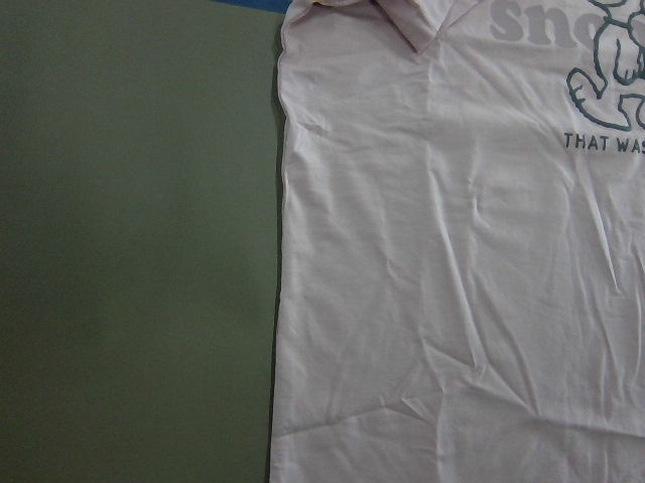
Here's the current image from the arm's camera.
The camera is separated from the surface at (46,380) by 259 mm.
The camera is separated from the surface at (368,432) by 283 mm.
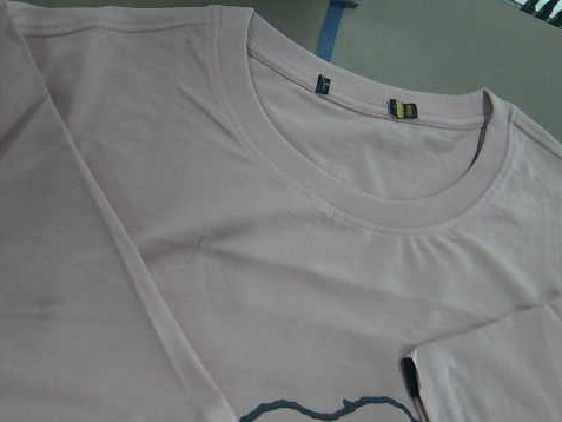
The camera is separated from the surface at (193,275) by 258 mm.
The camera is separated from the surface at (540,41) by 388 mm.
